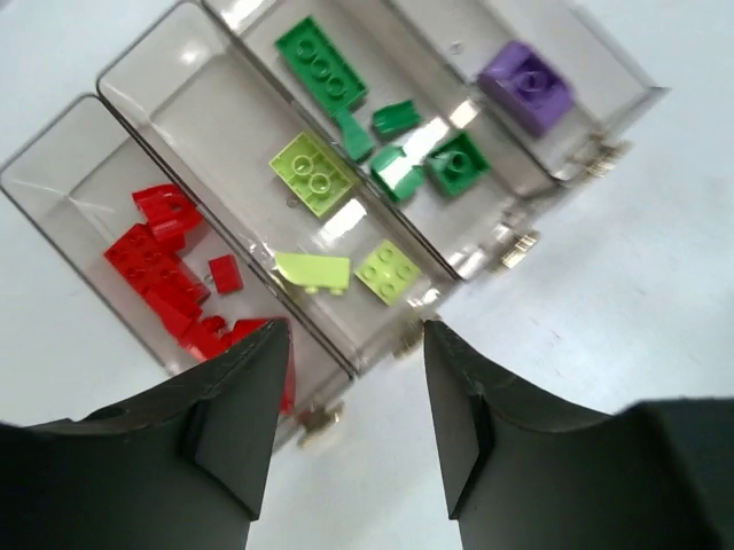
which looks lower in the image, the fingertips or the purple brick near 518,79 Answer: In the image, the fingertips appear lower than the purple brick near 518,79.
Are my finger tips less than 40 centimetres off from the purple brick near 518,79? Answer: yes
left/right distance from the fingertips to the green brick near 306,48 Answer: 3.6 centimetres left, more or less.
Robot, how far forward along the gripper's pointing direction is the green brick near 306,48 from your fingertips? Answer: About 23.0 centimetres along the axis.
